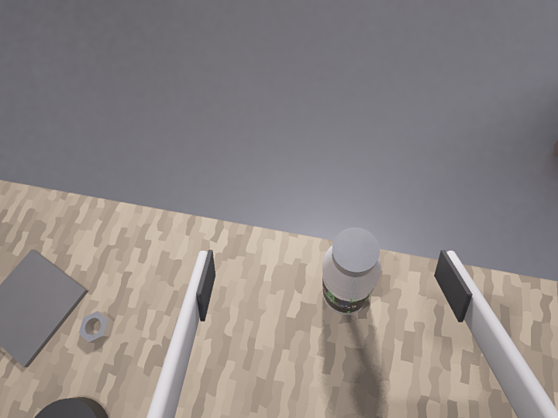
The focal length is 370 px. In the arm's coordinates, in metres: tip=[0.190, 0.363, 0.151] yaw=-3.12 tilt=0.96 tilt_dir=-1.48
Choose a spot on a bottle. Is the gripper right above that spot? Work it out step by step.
Bottle: pixel (350, 270)
Going straight down, the gripper lands at: (324, 332)
Offset right in the picture: about 0.016 m
Offset up in the picture: about 0.023 m
Picture right, in the arm's axes = (cos(yaw), sin(yaw)) = (cos(-3.12), sin(-3.12)) = (-1.000, -0.022)
Picture up, in the arm's axes = (-sin(yaw), cos(yaw)) = (0.022, -1.000)
Move = offset right * picture right + offset up * picture up = 0.016 * (-1.000, -0.022) + 0.023 * (0.022, -1.000) = (-0.015, -0.023) m
Goal = tip + move = (0.190, 0.363) + (-0.015, -0.023) = (0.175, 0.340) m
Distance to move = sqrt((-0.015)^2 + (-0.023)^2) = 0.027 m
Lined up (within 0.02 m)? 0.027 >= 0.02, so no
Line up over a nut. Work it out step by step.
Nut: pixel (89, 326)
Going straight down, the gripper lands at: (324, 332)
Offset right in the picture: about -0.233 m
Offset up in the picture: about 0.007 m
Picture right, in the arm's axes = (cos(yaw), sin(yaw)) = (cos(-3.12), sin(-3.12)) = (-1.000, -0.022)
Picture up, in the arm's axes = (-sin(yaw), cos(yaw)) = (0.022, -1.000)
Move = offset right * picture right + offset up * picture up = -0.233 * (-1.000, -0.022) + 0.007 * (0.022, -1.000) = (0.233, -0.002) m
Goal = tip + move = (0.190, 0.363) + (0.233, -0.002) = (0.423, 0.361) m
Distance to move = sqrt(0.233^2 + (-0.002)^2) = 0.233 m
Lined up before the move (within 0.02 m)? 0.233 >= 0.02, so no
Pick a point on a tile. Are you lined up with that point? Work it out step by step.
Tile: pixel (35, 306)
Going straight down, the gripper lands at: (324, 332)
Offset right in the picture: about -0.297 m
Offset up in the picture: about 0.027 m
Picture right, in the arm's axes = (cos(yaw), sin(yaw)) = (cos(-3.12), sin(-3.12)) = (-1.000, -0.022)
Picture up, in the arm's axes = (-sin(yaw), cos(yaw)) = (0.022, -1.000)
Move = offset right * picture right + offset up * picture up = -0.297 * (-1.000, -0.022) + 0.027 * (0.022, -1.000) = (0.298, -0.020) m
Goal = tip + move = (0.190, 0.363) + (0.298, -0.020) = (0.488, 0.343) m
Distance to move = sqrt(0.298^2 + (-0.020)^2) = 0.299 m
Lined up (within 0.02 m)? 0.299 >= 0.02, so no
